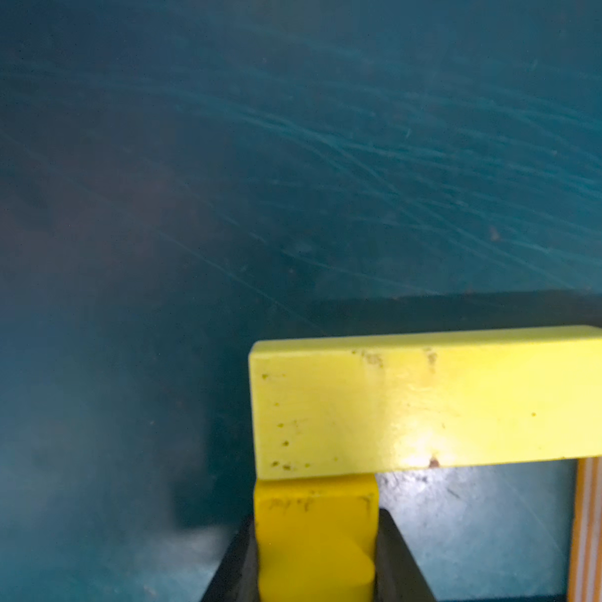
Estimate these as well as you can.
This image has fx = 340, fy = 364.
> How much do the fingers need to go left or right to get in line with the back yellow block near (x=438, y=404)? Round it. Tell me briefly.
My estimate is 1in to the right.
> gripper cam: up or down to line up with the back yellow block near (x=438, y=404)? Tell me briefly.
I'd say up.
